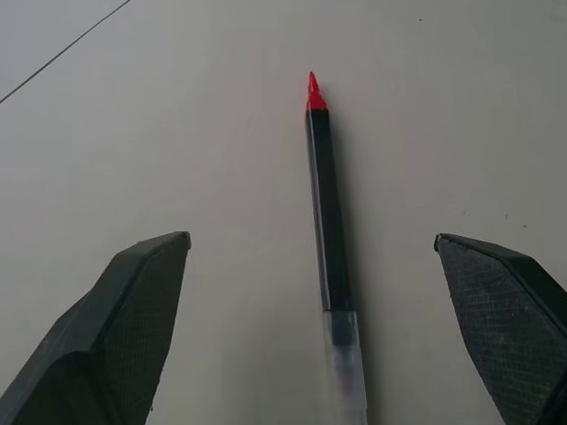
[request] depth of the spot at <391, 220>
In cm, please. A rough figure will do.
[reply] 14 cm
[request] Work out whether the spot at <387, 363> or the spot at <535, 403> is the more distant one.
[reply] the spot at <387, 363>
[request] Which object, the marker @ <328, 243> or the spot at <327, 110>, has more distance to the camera?
[reply] the spot at <327, 110>
[request] Give the depth of the spot at <138, 264> relative to the camera. In cm, please. A rough figure will do.
[reply] 7 cm
[request] Work out how far the spot at <267, 381> is from the camera's viewpoint. In cm, please. A rough figure will do.
[reply] 11 cm
